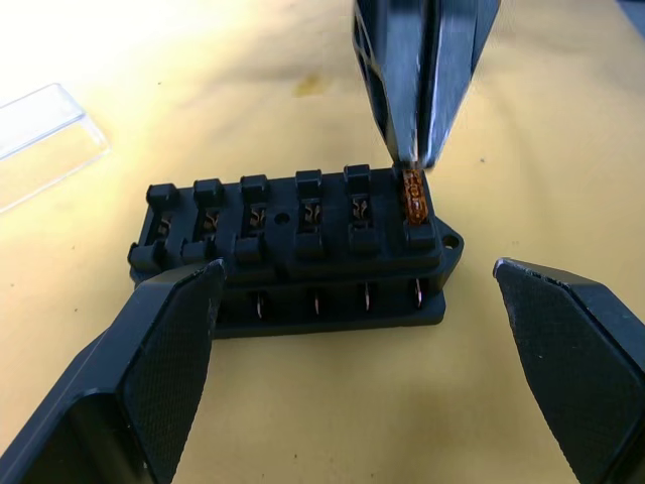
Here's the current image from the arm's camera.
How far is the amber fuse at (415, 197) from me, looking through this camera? ~0.109 m.
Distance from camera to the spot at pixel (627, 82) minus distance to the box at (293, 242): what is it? ~0.064 m.
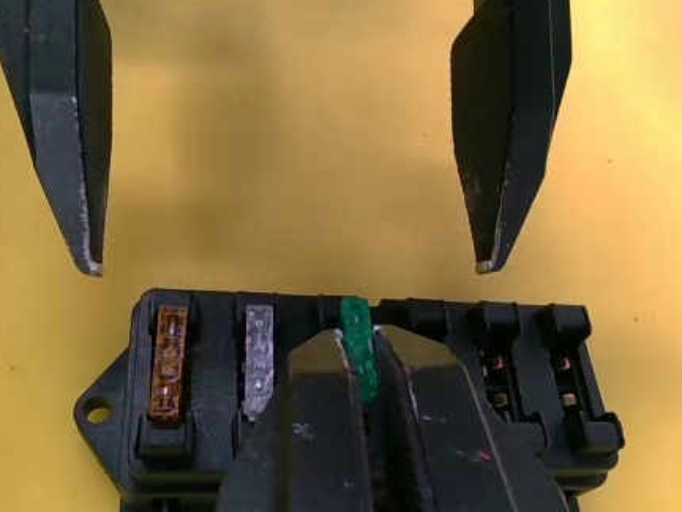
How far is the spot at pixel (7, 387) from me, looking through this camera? ~0.122 m.
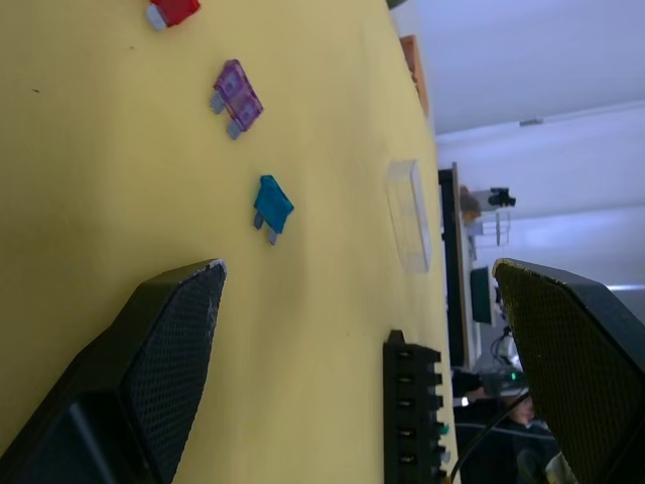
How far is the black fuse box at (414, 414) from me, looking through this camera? ~0.243 m.
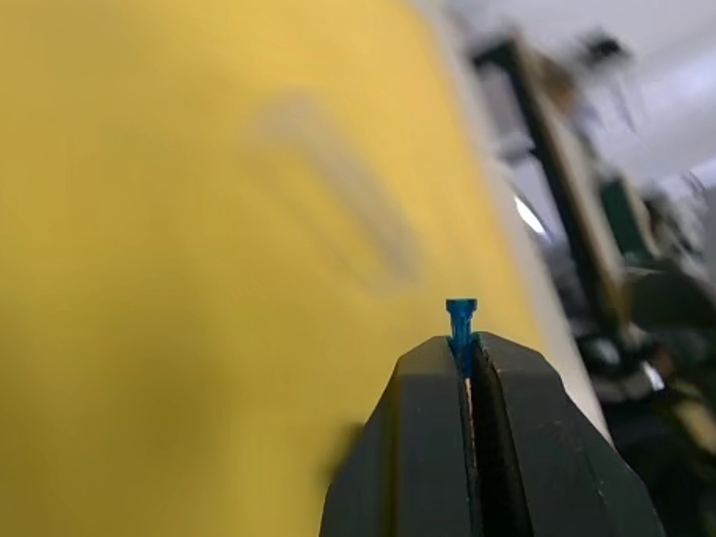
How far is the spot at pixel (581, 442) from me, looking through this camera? ~0.065 m.
